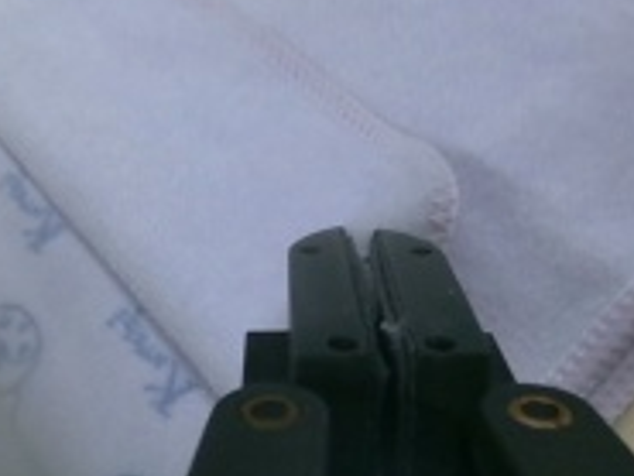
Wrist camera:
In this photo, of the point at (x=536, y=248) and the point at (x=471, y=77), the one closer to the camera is the point at (x=536, y=248).
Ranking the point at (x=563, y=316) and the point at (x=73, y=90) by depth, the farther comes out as the point at (x=73, y=90).
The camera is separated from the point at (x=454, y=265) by 14.5 cm.
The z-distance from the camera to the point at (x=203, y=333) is 14.8 cm.
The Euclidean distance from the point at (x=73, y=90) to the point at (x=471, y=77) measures 10.4 cm.
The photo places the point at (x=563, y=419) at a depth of 6.9 cm.
